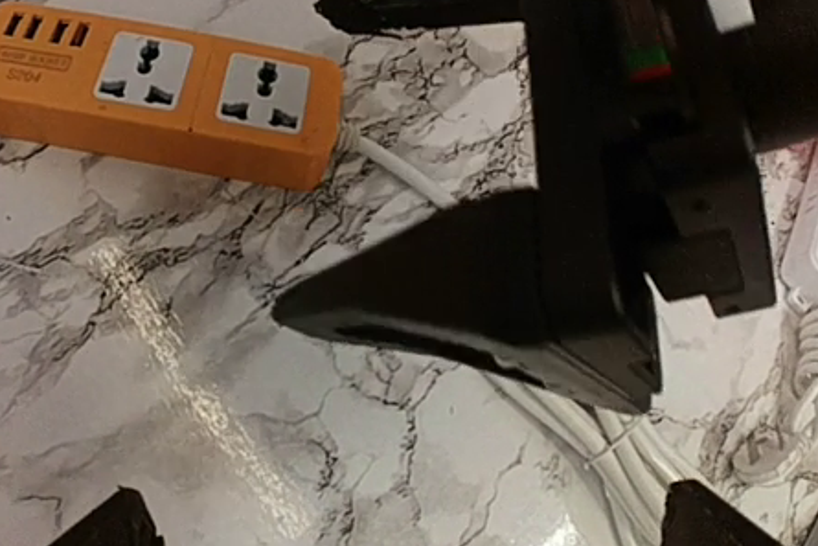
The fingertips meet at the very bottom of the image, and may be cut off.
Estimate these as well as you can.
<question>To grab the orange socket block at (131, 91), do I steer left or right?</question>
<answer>left</answer>
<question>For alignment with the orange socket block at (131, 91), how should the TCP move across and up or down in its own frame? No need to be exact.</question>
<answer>left: 11 centimeters, up: 4 centimeters</answer>
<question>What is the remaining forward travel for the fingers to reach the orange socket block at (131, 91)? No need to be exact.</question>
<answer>16 centimeters</answer>
